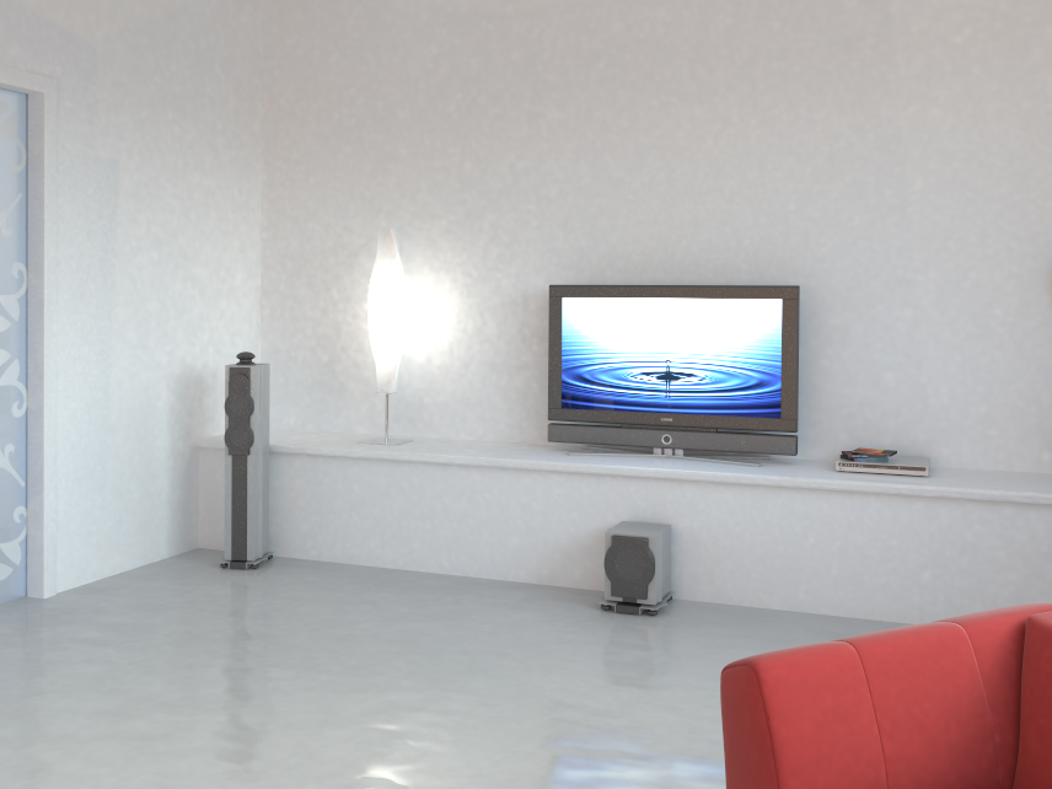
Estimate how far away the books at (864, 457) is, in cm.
545.7
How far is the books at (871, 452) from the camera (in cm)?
543.7
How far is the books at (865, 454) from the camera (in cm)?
546.0
